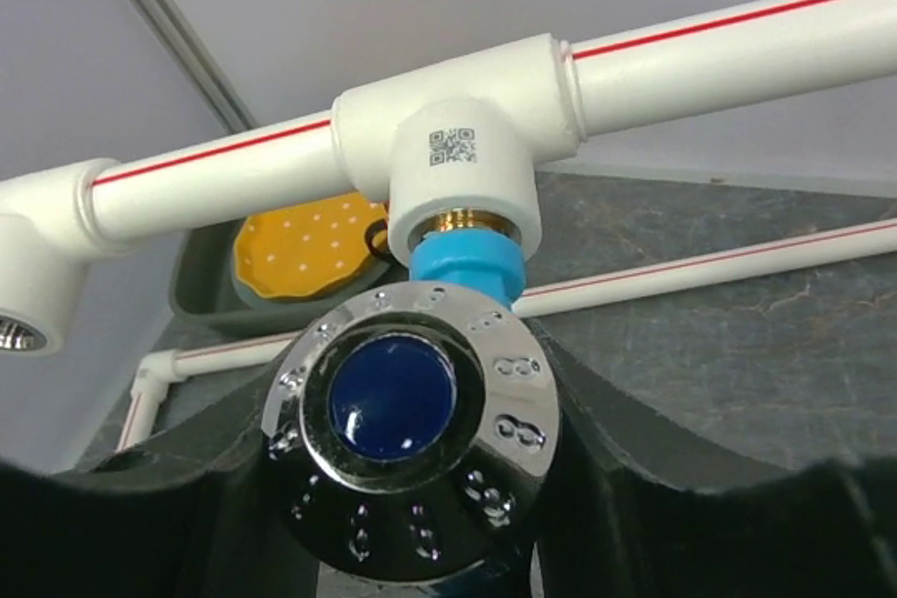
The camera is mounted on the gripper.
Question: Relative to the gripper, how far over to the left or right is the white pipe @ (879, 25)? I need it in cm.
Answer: Right 10.3 centimeters.

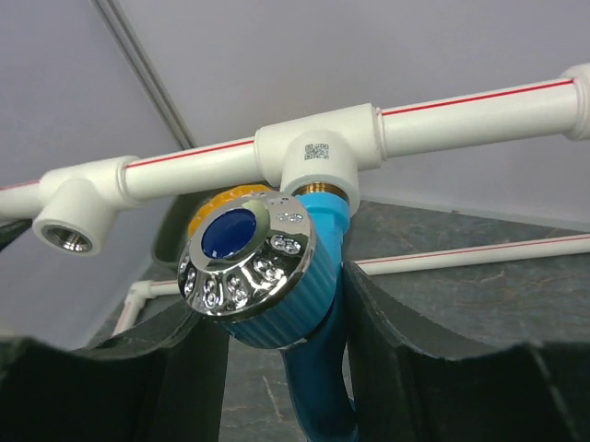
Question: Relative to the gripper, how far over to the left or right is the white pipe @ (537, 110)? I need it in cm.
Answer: Right 11.0 centimeters.

